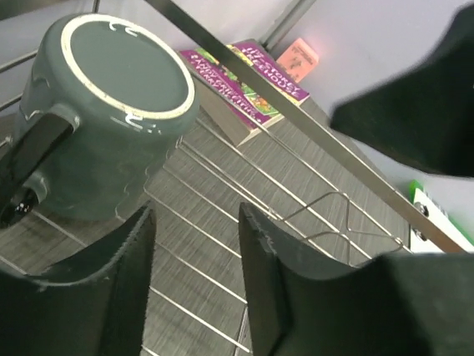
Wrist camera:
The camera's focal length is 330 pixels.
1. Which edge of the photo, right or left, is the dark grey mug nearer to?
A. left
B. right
A.
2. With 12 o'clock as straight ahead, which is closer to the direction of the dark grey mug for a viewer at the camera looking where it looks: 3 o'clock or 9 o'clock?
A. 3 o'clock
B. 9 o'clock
B.
